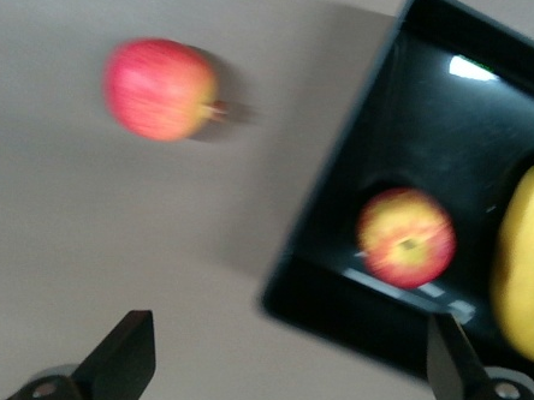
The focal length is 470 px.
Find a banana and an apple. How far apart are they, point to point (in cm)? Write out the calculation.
Banana: pixel (530, 329), depth ≈ 39.2 cm
Apple: pixel (405, 233), depth ≈ 34.2 cm
Gap across the image ≈ 14.7 cm
Depth gap = 39.2 − 34.2 = 5.0 cm
Straight-line distance = √(gap across the image² + depth gap²) = √(14.7² + 5.0²) = 15.5 cm
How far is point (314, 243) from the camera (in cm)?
41.7
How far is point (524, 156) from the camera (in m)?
0.394
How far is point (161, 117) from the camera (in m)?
0.329
